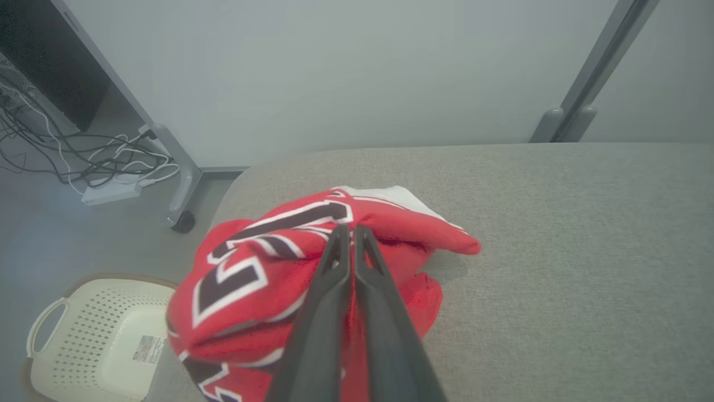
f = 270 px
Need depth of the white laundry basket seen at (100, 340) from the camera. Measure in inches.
Roughly 23.2 inches from the viewpoint.
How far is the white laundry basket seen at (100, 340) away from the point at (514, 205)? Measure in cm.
It comes to 85.6 centimetres.
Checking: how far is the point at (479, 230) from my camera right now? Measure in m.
0.274 metres, roughly.
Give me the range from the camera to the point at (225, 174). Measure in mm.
I'd say 797 millimetres.
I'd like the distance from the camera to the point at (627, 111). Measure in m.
Roughly 0.554 metres.
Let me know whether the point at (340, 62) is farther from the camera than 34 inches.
No.
